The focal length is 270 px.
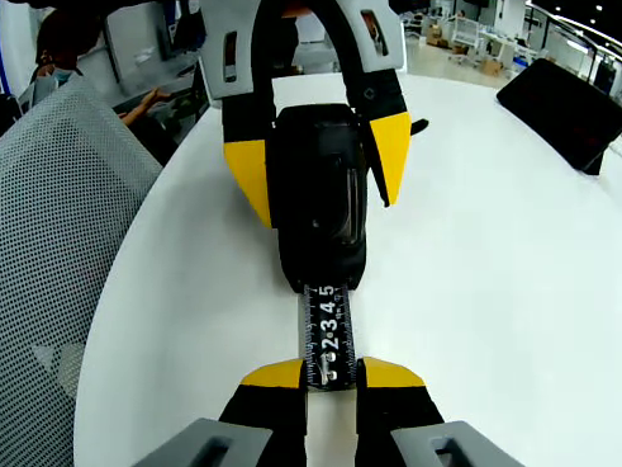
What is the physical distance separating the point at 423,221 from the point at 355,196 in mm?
93

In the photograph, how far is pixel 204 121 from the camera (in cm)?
34.4

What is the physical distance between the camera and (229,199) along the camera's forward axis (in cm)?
21.8

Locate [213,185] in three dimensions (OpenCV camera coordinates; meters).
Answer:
(-0.090, -0.043, 0.233)

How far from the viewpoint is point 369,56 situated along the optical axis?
102 mm

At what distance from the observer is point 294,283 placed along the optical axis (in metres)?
0.149

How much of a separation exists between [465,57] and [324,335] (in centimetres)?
441.0

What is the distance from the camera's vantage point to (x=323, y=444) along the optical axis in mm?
100

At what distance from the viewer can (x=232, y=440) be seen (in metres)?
0.049

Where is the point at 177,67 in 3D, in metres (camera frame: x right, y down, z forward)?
(-0.736, -0.871, 1.110)

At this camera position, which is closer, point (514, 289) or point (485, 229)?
point (514, 289)

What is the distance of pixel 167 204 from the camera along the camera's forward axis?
223 mm

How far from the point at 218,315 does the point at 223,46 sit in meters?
0.147

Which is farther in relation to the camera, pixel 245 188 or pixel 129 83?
pixel 129 83

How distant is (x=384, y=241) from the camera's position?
0.175 m

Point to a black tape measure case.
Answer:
(319, 194)

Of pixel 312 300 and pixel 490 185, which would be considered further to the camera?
pixel 490 185

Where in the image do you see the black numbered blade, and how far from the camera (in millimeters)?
(327, 334), 124 millimeters

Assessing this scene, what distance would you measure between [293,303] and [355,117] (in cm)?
10.7
